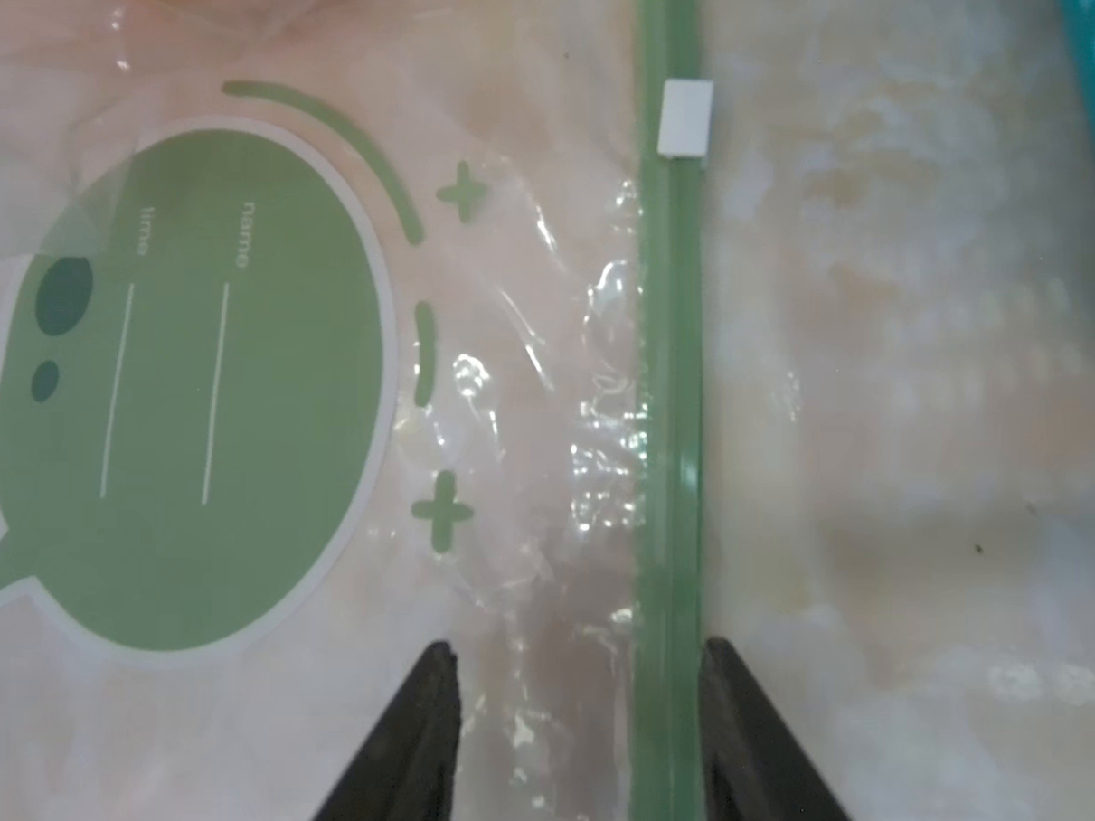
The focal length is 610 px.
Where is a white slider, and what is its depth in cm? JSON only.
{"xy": [686, 117], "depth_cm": 11.9}
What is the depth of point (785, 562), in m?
0.107
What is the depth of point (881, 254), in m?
0.112
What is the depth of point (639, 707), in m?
0.108
